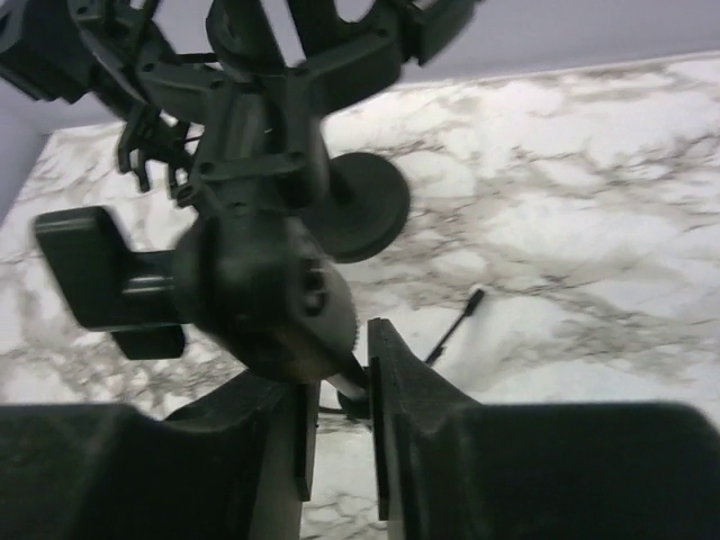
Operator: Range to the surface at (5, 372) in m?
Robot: 0.465 m
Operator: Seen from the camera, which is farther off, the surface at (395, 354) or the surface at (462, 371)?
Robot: the surface at (462, 371)
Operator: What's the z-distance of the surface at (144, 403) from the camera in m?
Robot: 0.391 m
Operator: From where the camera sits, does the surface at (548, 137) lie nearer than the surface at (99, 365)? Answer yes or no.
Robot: yes
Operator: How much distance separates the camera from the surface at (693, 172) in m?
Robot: 0.318 m
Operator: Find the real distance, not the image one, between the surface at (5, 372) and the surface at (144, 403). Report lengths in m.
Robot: 0.201 m
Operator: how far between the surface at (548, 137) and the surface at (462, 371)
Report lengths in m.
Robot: 0.210 m
